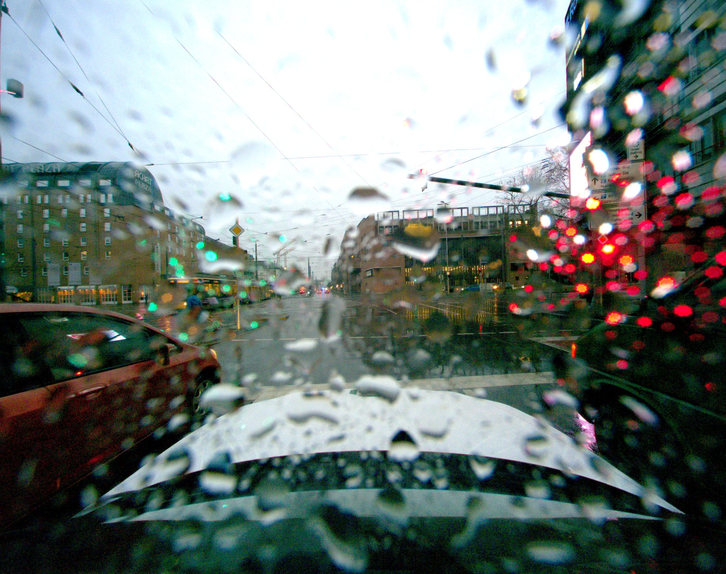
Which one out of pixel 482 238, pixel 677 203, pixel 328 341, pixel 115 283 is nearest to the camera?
pixel 328 341

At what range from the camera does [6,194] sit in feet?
12.6

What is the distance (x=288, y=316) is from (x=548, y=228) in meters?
14.1

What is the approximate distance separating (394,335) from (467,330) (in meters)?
2.61

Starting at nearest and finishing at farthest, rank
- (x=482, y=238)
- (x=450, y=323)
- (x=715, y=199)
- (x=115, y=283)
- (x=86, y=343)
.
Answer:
(x=86, y=343) < (x=715, y=199) < (x=450, y=323) < (x=115, y=283) < (x=482, y=238)

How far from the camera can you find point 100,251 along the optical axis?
5281cm

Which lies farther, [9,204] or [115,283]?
[115,283]

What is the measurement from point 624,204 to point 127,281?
71.3 meters

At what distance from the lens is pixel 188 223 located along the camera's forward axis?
10.1 metres

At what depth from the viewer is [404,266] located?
6670cm

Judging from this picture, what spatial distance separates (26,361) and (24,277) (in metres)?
3.48

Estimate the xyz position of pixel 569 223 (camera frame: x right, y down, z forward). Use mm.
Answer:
(9694, -2947, 13114)

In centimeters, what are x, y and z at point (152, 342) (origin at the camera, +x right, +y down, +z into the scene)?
(-210, 55, 264)

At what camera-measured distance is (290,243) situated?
1153 centimetres

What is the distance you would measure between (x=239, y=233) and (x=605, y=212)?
16.0 meters

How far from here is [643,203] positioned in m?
12.0

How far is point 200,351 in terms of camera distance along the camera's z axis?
3.19 metres

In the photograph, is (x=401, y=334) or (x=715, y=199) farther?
(x=715, y=199)

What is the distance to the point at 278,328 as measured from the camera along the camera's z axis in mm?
10953

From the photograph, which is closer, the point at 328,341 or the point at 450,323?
the point at 328,341

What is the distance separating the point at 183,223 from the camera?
10.0m

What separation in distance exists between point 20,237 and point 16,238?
0.15 ft

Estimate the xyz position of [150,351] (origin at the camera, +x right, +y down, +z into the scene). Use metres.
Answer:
(-2.14, 0.64, 2.67)
